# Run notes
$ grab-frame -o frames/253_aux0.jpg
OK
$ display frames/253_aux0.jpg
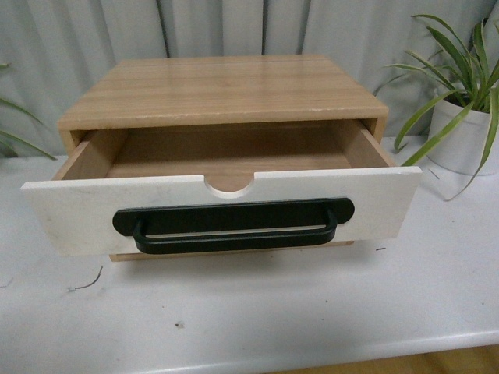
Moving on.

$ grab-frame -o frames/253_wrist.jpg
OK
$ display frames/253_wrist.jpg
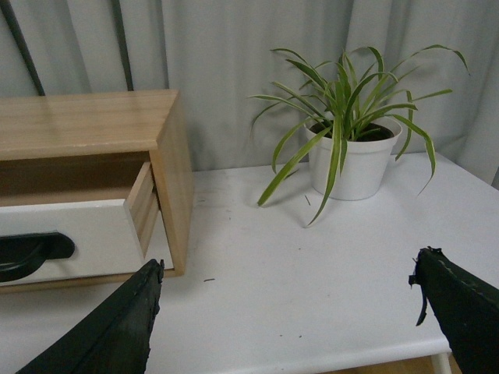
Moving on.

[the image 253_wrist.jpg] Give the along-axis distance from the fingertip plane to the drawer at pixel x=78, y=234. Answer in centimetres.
~13.5 centimeters.

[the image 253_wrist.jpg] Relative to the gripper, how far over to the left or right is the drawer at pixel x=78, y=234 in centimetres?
15.6 centimeters to the left.

